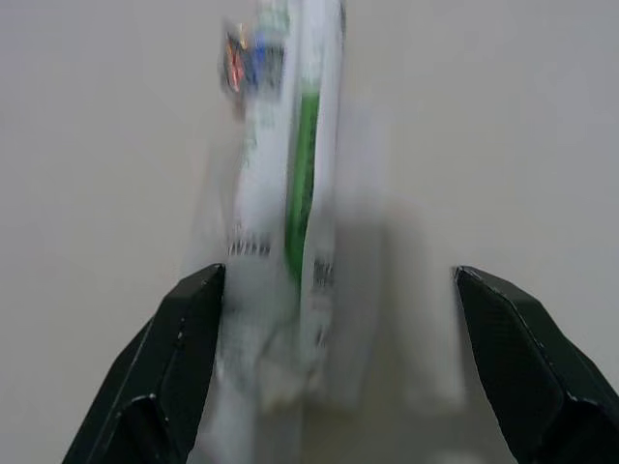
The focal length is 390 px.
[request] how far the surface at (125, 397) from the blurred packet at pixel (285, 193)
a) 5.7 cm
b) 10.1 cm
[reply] a)
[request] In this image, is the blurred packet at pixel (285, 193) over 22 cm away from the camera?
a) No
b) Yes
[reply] a)
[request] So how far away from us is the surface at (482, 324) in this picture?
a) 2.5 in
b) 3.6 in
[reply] b)
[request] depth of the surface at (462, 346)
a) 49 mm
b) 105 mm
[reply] b)
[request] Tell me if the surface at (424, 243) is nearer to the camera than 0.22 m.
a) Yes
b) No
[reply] a)
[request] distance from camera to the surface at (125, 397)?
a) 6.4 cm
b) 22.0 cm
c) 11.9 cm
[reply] a)
